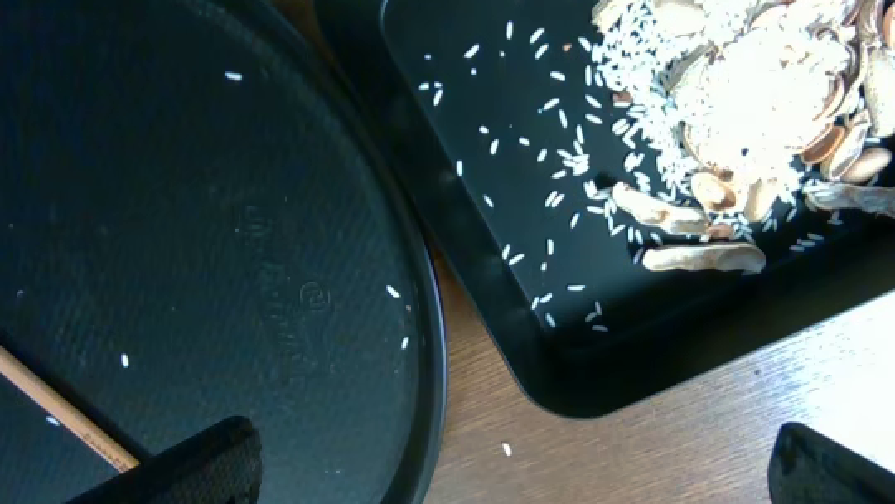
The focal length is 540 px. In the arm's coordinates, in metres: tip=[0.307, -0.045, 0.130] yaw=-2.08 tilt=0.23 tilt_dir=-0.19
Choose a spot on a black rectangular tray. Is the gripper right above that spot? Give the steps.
Black rectangular tray: pixel (411, 5)
Where the gripper would land: (537, 268)
Error right in the picture ~ -0.050 m
Error up in the picture ~ 0.102 m
Picture right, in the arm's axes = (cos(yaw), sin(yaw)) = (cos(-2.08), sin(-2.08)) = (-0.487, -0.873)
Picture up, in the arm's axes = (-sin(yaw), cos(yaw)) = (0.873, -0.487)
Move = error right * picture right + error up * picture up = -0.050 * (-0.487, -0.873) + 0.102 * (0.873, -0.487) = (0.113, -0.006) m
New position = tip + move = (0.307, -0.045) + (0.113, -0.006) = (0.420, -0.051) m
Length of the move = sqrt(0.113**2 + (-0.006)**2) = 0.113 m
Lined up (within 0.02 m)? 0.113 >= 0.02, so no
